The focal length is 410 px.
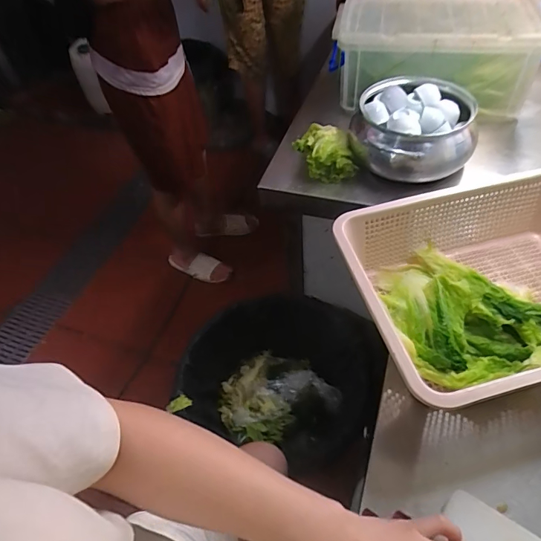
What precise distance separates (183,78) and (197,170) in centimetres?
30.9

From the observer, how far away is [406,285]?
0.528 metres

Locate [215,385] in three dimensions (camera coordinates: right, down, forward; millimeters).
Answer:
(-147, 309, 1128)

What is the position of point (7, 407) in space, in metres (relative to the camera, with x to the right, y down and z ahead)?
(-0.150, 0.078, 0.240)

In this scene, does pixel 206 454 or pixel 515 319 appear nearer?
pixel 206 454

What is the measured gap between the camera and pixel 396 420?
0.449 m

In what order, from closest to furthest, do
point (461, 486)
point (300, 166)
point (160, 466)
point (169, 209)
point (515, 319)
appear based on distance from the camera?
1. point (160, 466)
2. point (461, 486)
3. point (515, 319)
4. point (300, 166)
5. point (169, 209)

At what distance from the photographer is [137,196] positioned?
1.629 m

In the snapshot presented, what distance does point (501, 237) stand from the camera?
0.575 m

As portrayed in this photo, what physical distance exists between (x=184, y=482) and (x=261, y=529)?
0.070 m

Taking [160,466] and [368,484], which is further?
[368,484]

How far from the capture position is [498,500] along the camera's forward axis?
389mm

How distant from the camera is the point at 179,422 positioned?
1.116 ft

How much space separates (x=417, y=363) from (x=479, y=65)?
62.8 cm

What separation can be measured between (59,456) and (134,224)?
160.8 cm

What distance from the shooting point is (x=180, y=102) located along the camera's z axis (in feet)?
3.670

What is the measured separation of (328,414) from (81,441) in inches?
32.08

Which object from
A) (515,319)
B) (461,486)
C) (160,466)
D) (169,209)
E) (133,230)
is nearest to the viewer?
(160,466)

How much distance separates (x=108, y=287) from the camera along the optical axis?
201.8cm

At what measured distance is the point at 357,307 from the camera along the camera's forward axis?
1024 millimetres

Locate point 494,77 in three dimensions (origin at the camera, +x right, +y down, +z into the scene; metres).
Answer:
(0.429, -0.369, 0.781)

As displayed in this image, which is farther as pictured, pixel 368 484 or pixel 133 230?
pixel 133 230

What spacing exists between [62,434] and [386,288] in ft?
1.318
